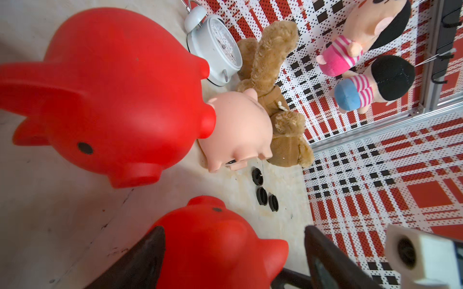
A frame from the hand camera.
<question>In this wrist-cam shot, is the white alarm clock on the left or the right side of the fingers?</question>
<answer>left</answer>
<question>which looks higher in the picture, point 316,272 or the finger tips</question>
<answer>the finger tips</answer>
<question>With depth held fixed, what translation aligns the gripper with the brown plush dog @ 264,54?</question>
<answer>right by 2in, then up by 4in</answer>
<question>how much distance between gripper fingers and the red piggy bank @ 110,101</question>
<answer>4in</answer>
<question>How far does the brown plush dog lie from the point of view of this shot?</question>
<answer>12in</answer>
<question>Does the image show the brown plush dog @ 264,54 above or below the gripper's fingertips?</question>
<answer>above</answer>
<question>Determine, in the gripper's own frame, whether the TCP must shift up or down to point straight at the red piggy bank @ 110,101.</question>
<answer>up</answer>
